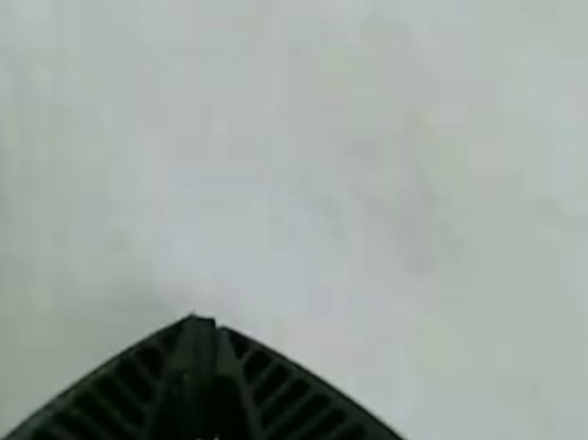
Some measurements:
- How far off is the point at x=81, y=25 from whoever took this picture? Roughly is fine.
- 182 millimeters.
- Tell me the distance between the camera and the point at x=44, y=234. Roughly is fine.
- 174 millimeters.
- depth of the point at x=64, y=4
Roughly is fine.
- 184 millimeters.
